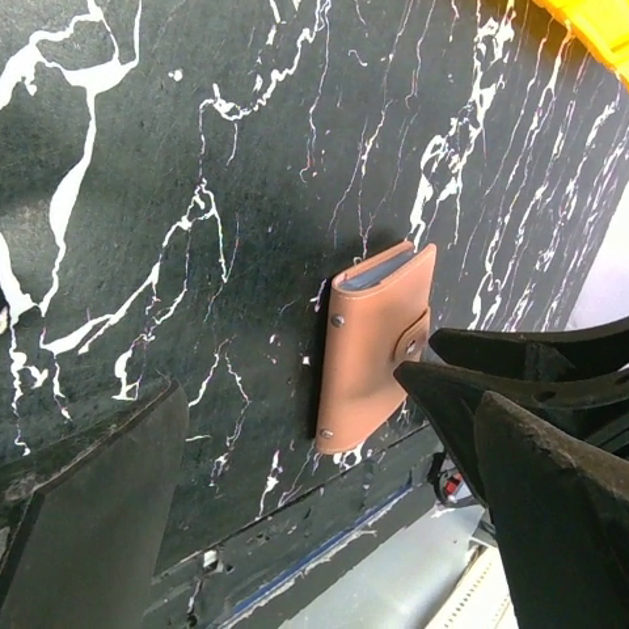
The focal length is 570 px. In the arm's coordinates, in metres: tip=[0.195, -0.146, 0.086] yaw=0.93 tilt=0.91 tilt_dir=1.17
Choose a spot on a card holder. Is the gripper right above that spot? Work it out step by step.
Card holder: at (378, 334)
Where the gripper would land: (154, 285)
Gap right in the picture ~ 0.100 m
Gap up in the picture ~ -0.077 m
Picture right, in the arm's axes = (cos(yaw), sin(yaw)) = (cos(0.93), sin(0.93)) = (0.598, 0.802)
Picture up, in the arm's axes = (-sin(yaw), cos(yaw)) = (-0.802, 0.598)
Move = gap right * picture right + gap up * picture up = 0.100 * (0.598, 0.802) + (-0.077) * (-0.802, 0.598) = (0.122, 0.034) m
Target = tip + move = (0.195, -0.146) + (0.122, 0.034) = (0.317, -0.112) m
Distance to move = sqrt(0.122**2 + 0.034**2) = 0.127 m
Lined up (within 0.02 m)? 0.127 >= 0.02, so no
